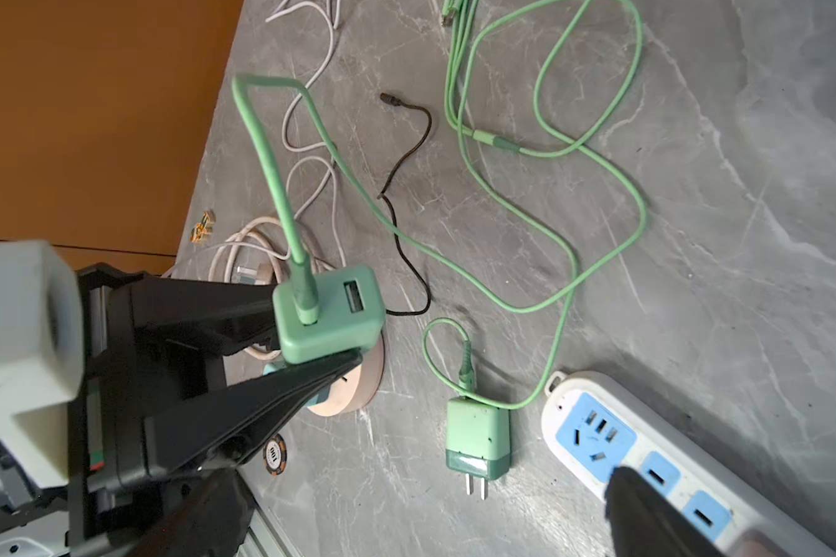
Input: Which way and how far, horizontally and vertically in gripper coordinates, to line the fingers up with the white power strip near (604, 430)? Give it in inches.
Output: 4.0 to the right, 4.0 down
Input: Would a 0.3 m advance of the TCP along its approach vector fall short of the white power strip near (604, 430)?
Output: No
